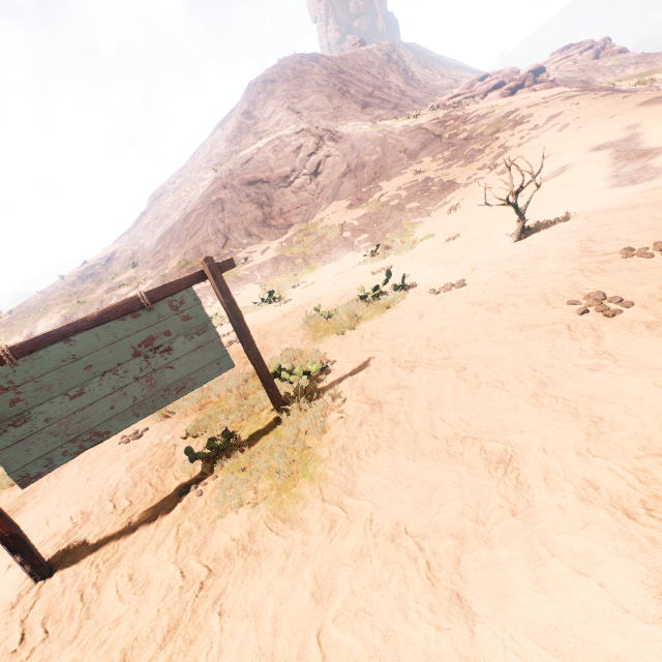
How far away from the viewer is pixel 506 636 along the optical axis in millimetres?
1592

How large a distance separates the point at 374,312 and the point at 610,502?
5.57 meters

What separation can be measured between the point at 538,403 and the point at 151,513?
13.4ft

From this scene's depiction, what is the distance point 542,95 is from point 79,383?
26258 mm

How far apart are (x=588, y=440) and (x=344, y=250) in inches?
608

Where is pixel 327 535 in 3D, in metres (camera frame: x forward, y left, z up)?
(2.52, 0.03, -1.56)

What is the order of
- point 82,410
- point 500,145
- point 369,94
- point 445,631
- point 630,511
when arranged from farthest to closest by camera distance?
point 369,94, point 500,145, point 82,410, point 630,511, point 445,631

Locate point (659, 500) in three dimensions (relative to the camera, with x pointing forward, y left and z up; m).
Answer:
(1.90, -1.89, -0.97)

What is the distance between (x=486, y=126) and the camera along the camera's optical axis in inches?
752

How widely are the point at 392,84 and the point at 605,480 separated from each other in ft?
212

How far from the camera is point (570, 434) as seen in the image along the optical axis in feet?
8.27

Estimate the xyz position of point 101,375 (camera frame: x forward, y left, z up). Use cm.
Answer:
(354, 245, -48)

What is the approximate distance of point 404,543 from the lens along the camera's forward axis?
7.27 feet

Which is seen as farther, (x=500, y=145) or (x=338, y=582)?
(x=500, y=145)

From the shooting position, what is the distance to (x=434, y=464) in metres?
2.77

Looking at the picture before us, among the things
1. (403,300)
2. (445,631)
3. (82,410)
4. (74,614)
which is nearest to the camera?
(445,631)

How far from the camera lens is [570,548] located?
1848 millimetres

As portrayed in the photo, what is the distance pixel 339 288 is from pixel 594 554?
34.0ft

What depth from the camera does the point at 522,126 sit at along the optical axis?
17094 mm

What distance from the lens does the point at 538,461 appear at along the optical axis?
239 centimetres

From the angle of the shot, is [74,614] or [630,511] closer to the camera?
[630,511]

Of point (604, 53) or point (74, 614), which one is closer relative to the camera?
point (74, 614)

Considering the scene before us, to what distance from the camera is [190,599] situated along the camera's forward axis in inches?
96.5
